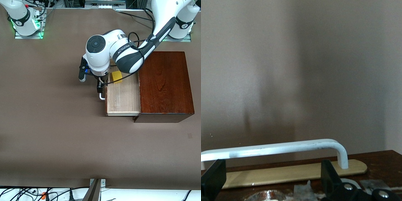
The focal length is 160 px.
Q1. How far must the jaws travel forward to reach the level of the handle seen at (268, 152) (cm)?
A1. roughly 0.7 centimetres

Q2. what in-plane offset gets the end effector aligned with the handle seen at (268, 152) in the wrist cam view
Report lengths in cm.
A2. 0.6 centimetres left, 0.8 centimetres up

